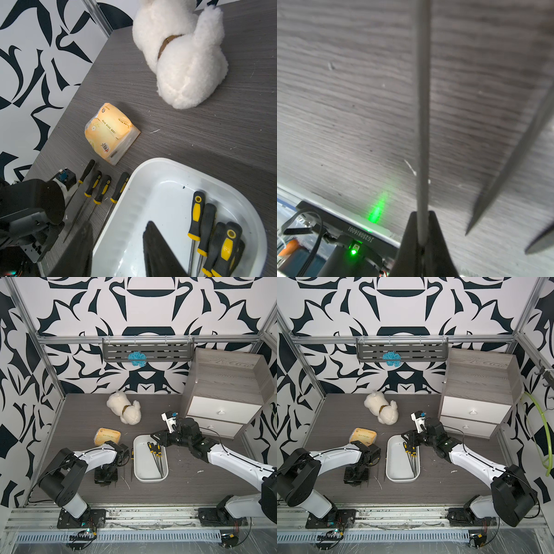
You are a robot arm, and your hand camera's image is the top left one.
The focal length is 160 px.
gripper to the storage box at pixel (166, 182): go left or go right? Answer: right
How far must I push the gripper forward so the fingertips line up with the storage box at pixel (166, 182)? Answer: 0.145m
